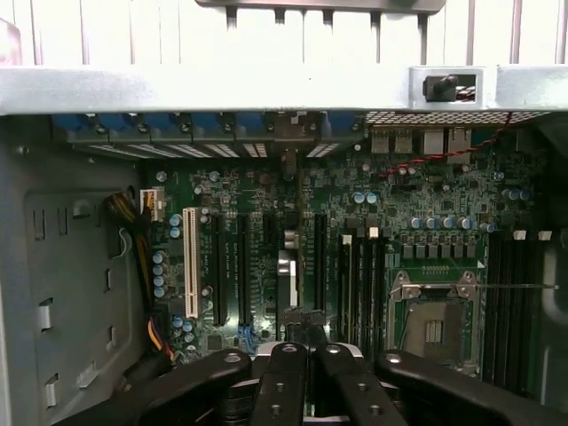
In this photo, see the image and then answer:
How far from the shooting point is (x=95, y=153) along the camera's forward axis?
0.202 m

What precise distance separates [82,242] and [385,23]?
10.94 inches

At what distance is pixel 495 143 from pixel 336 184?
0.131 metres

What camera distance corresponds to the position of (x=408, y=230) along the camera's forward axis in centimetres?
28.1

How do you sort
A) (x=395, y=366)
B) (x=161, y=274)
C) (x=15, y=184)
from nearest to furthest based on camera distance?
(x=395, y=366) < (x=15, y=184) < (x=161, y=274)

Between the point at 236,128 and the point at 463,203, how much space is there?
206mm

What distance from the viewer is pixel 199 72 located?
0.124 metres

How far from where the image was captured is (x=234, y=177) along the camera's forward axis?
0.275 metres

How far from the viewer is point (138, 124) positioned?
0.164m

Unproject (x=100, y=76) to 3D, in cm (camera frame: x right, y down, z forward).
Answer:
(-6.5, -5.0, 12.4)

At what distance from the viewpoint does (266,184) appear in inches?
10.84

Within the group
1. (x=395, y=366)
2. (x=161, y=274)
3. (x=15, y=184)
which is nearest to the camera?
(x=395, y=366)

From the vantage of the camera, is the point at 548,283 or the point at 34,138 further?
the point at 548,283

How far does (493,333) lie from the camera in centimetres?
28.8

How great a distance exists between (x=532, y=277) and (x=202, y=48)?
0.330m

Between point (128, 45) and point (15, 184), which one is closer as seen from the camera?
point (15, 184)

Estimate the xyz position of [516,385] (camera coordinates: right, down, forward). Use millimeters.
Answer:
(197, 142, 291)

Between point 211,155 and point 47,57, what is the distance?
16.2cm

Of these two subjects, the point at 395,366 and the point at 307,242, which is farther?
the point at 307,242

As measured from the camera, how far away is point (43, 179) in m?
0.161

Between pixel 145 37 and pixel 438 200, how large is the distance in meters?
0.271

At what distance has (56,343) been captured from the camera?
6.67 inches

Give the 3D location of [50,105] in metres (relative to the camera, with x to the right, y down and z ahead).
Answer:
(-0.084, -0.040, 0.124)
